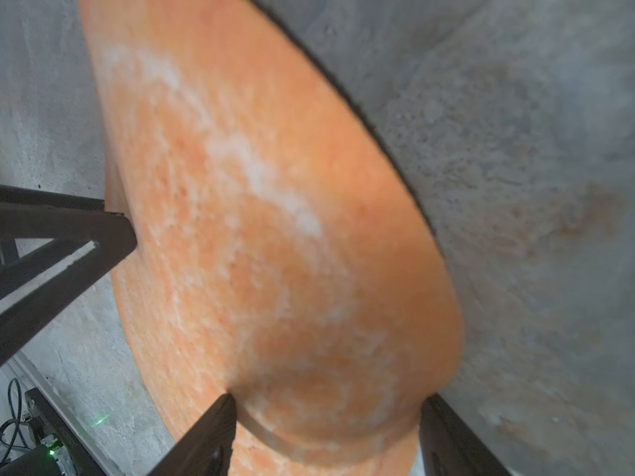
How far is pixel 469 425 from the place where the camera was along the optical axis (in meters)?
0.087

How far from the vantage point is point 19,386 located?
0.399 m

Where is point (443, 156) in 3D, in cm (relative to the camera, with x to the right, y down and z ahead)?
(3.8, -2.3, 7.9)

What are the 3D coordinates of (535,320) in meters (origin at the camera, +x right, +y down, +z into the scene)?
(0.063, 0.022, 0.074)

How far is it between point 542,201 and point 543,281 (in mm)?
21

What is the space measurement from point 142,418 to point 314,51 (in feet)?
0.905

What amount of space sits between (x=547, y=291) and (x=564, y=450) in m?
0.046

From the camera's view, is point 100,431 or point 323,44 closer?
point 323,44

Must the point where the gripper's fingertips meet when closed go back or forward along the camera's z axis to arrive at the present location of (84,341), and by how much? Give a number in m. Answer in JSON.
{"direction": "forward", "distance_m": 0.164}

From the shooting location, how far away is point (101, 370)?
0.815ft

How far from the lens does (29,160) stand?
24.2 cm

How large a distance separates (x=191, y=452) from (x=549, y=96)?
0.400 feet

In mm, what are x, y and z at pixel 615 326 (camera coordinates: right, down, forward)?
(77, 21, 65)

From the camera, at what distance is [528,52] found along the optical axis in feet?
0.217

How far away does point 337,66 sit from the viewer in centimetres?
9.1

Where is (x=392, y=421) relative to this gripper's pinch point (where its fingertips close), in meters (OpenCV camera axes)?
(0.024, 0.011, 0.004)

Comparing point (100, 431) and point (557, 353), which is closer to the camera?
point (557, 353)

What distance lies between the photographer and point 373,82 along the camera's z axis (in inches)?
3.40

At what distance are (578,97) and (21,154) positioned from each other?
37.6cm

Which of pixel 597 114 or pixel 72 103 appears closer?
pixel 597 114

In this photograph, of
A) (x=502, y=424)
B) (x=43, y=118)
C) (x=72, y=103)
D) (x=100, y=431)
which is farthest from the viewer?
(x=100, y=431)

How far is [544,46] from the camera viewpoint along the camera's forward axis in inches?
2.54

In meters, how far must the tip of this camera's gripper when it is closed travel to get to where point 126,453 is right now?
0.283

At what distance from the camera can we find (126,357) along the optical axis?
0.216m

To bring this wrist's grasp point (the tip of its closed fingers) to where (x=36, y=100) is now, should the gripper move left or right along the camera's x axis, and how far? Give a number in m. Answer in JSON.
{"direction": "left", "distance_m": 0.216}

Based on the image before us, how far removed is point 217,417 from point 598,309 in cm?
10.9

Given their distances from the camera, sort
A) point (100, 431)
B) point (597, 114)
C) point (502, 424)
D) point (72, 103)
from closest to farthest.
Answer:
point (597, 114), point (502, 424), point (72, 103), point (100, 431)
